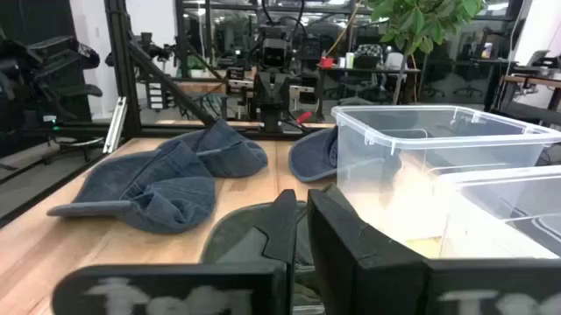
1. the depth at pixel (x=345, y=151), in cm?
43.4cm
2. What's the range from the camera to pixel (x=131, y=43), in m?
0.659m
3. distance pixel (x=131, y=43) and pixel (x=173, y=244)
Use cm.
52.9cm
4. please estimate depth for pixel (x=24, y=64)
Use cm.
69.5cm
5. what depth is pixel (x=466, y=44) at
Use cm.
389.2cm
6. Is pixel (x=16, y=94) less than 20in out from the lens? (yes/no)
No
